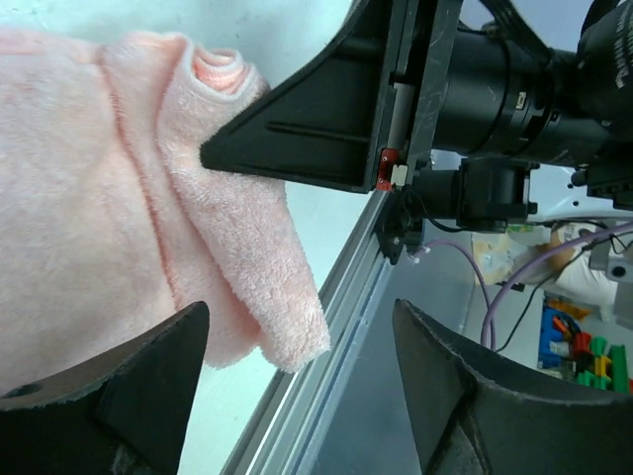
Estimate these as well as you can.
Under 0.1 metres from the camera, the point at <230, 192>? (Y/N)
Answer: N
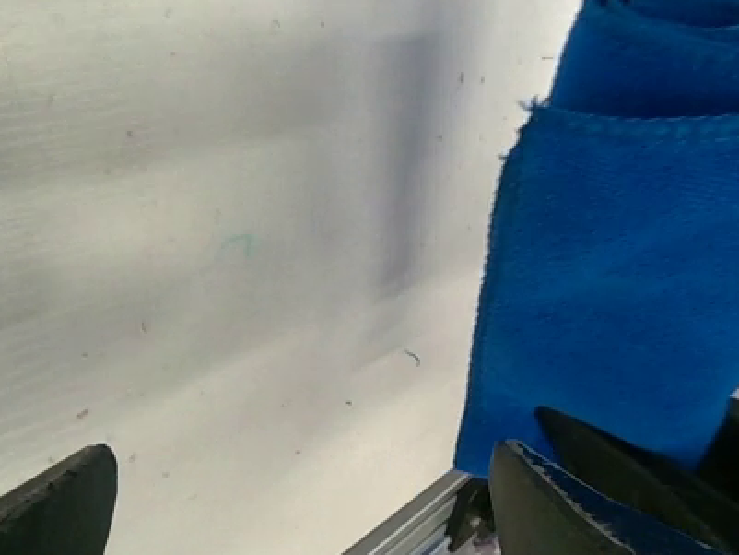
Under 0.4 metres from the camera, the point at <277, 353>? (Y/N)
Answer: Y
